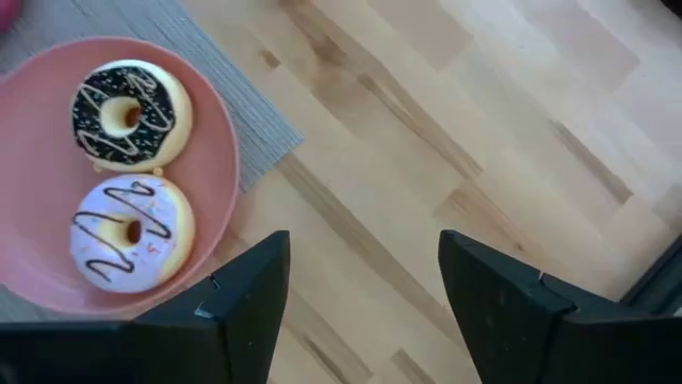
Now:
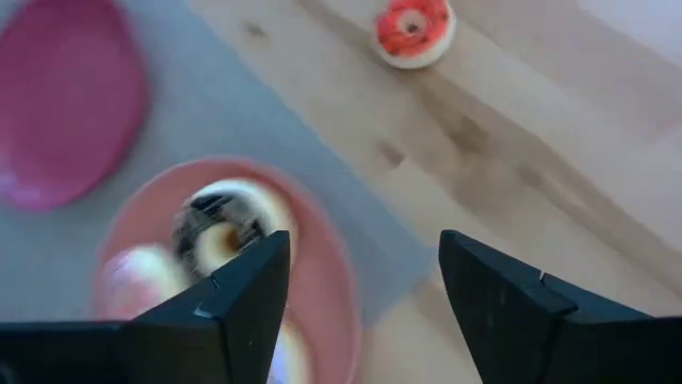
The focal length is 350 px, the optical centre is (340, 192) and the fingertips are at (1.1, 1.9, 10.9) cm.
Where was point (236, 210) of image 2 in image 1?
[138, 86]
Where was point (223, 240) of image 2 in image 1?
[121, 114]
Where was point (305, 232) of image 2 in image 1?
[201, 115]
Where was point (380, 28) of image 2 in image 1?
out of view
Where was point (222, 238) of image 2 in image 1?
[122, 112]
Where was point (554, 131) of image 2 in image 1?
[386, 54]
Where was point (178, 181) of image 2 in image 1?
[75, 54]
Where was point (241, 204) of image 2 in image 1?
[144, 82]
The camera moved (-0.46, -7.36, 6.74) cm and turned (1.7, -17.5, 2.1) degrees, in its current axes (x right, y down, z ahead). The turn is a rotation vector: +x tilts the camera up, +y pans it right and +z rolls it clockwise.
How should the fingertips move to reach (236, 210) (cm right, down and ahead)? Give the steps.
In image 1: (138, 86)
Lens distortion: small
With the camera's turn undone = (138, 86) rotated by (-1.7, 17.5, -2.1) degrees = (260, 113)
Disparity in y = 113 - 210 = -97 px
Pixels from centre = 113 - 192 = -79 px
Depth = (focal length * move down - pixels from centre * move ahead) / disparity = (350 * (-7.36) - (-79) * 6.74) / (-97) = (-2576 - (-532.46)) / (-97) = -2043.54 / (-97) = 21.1 cm
Right of the camera = (x - centre x) * depth / focal length = (236 - 340) * 21.1 / 350 = -6.3 cm
Down from the camera = (y - centre y) * depth / focal length = (210 - 192) * 21.1 / 350 = 1.1 cm
From the fingertips = (right, down, depth) - fingertips = (-6.3, 1.1, 21.1) - (1.1, 1.9, 10.9) = (-7.4, -0.8, 10.2) cm
Between the fingers? no
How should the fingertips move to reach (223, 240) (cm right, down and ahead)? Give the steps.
In image 1: (121, 114)
Lens distortion: small
With the camera's turn undone = (121, 114) rotated by (-1.7, 17.5, -2.1) degrees = (248, 139)
Disparity in y = 139 - 240 = -101 px
Pixels from centre = 139 - 192 = -53 px
Depth = (focal length * move down - pixels from centre * move ahead) / disparity = (350 * (-7.36) - (-53) * 6.74) / (-101) = (-2576 - (-357.22)) / (-101) = -2218.78 / (-101) = 22.0 cm
Right of the camera = (x - centre x) * depth / focal length = (223 - 340) * 22.0 / 350 = -7.4 cm
Down from the camera = (y - centre y) * depth / focal length = (240 - 192) * 22.0 / 350 = 3.0 cm
From the fingertips = (right, down, depth) - fingertips = (-7.4, 3.0, 22.0) - (1.1, 1.9, 10.9) = (-8.5, 1.1, 11.1) cm
Between the fingers? no
